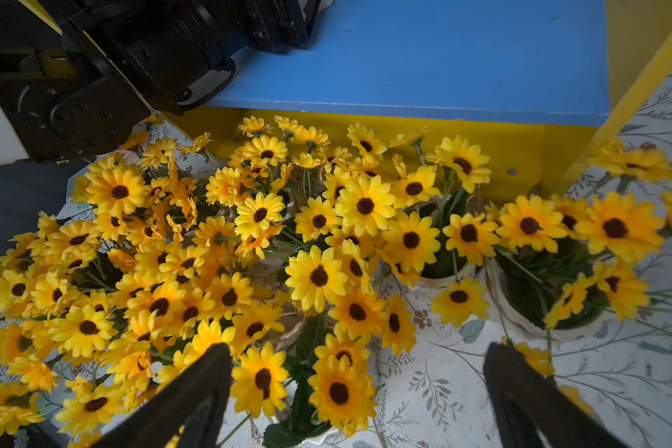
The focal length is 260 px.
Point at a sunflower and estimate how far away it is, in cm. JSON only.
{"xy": [623, 225], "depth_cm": 14.3}
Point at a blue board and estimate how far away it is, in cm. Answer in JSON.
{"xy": [441, 50], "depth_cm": 23.4}
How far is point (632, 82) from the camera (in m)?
0.153
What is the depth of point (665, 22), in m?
0.133
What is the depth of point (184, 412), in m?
0.070
